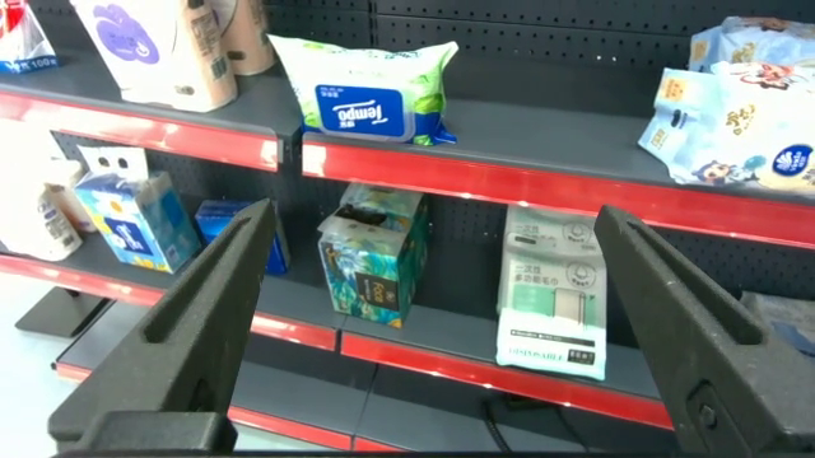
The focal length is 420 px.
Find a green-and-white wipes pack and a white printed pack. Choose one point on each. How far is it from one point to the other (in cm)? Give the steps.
Green-and-white wipes pack: pixel (369, 90), depth ≈ 42.1 cm
White printed pack: pixel (553, 267), depth ≈ 70.2 cm
Difference across the image ≈ 34.6 cm
Depth difference = 70.2 - 42.1 = 28.1 cm
Total distance = sqrt(difference across the image^2 + depth difference^2) = sqrt(34.6^2 + 28.1^2) = 44.6 cm
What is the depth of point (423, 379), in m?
1.025
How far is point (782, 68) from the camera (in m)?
0.364
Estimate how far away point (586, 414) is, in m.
0.967
